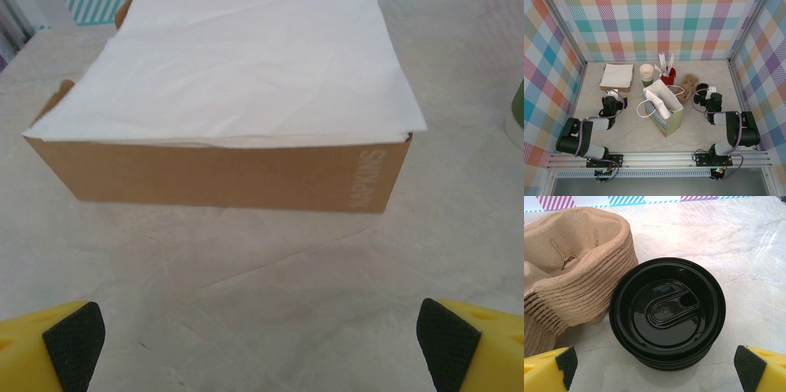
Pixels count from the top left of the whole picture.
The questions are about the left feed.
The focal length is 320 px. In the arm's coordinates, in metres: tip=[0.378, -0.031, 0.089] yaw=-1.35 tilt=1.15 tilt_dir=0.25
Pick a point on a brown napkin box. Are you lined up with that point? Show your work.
Brown napkin box: at (220, 174)
Spot straight below the gripper: (269, 371)
Offset right in the image ≈ -0.023 m
Offset up in the image ≈ 0.092 m
Image right, in the arm's axes = (cos(yaw), sin(yaw)) = (cos(-1.35), sin(-1.35)) = (0.219, -0.976)
Image up, in the arm's axes = (-sin(yaw), cos(yaw)) = (0.976, 0.219)
Move = offset right × image right + offset up × image up = -0.023 × (0.219, -0.976) + 0.092 × (0.976, 0.219) = (0.085, 0.043) m
New position = tip + move = (0.378, -0.031) + (0.085, 0.043) = (0.463, 0.012) m
Distance to move = √(0.085² + 0.043²) = 0.095 m
Lined up (within 0.02 m)? 0.095 ≥ 0.02, so no
